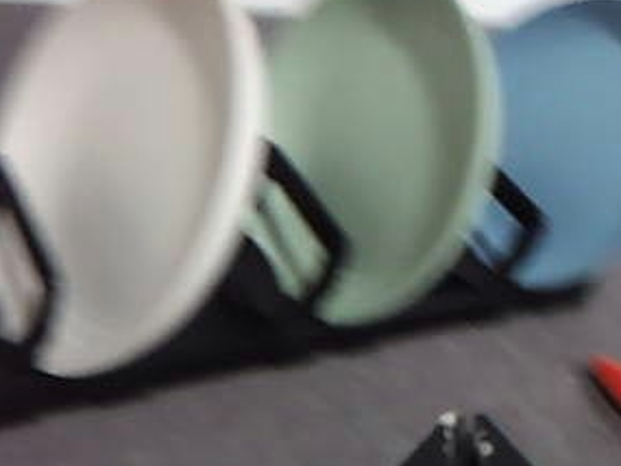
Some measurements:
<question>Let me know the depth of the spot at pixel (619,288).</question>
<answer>about 0.65 m</answer>
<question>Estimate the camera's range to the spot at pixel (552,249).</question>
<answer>about 0.59 m</answer>
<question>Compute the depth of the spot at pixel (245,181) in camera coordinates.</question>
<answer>about 0.39 m</answer>
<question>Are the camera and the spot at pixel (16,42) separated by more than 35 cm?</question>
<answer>yes</answer>
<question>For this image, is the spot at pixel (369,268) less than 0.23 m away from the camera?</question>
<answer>no</answer>
